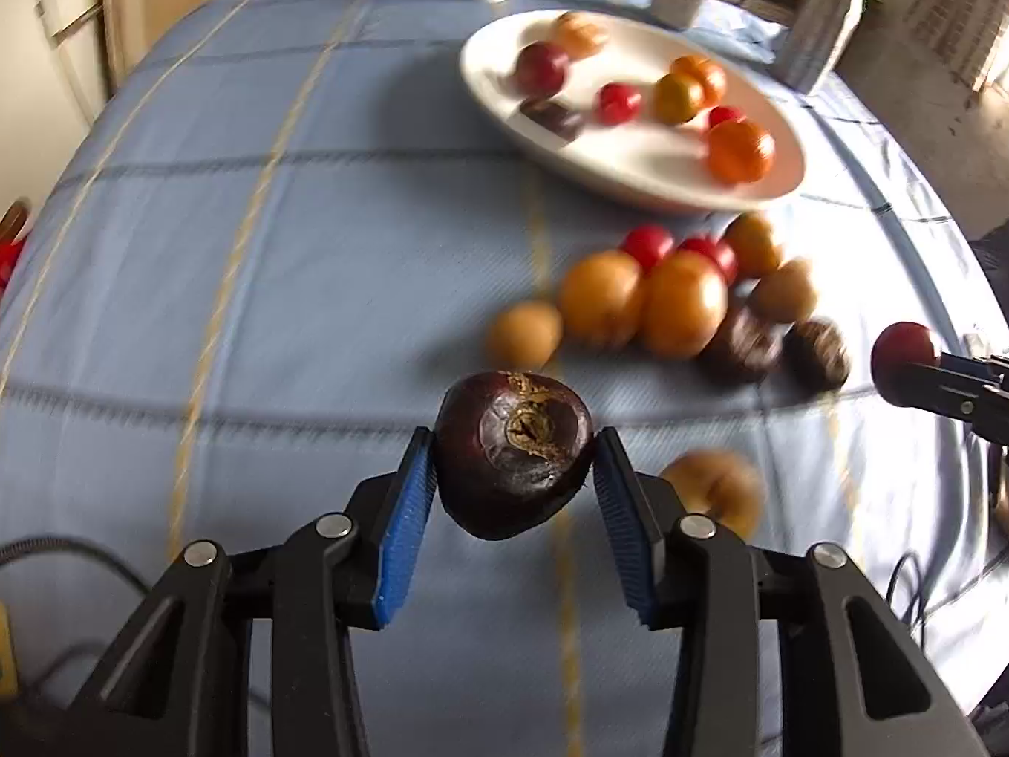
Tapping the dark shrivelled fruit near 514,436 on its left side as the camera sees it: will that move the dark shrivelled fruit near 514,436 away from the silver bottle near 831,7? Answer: No.
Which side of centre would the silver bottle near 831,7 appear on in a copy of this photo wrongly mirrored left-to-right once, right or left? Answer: Left.
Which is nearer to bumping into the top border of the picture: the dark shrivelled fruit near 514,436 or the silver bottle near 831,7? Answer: The silver bottle.
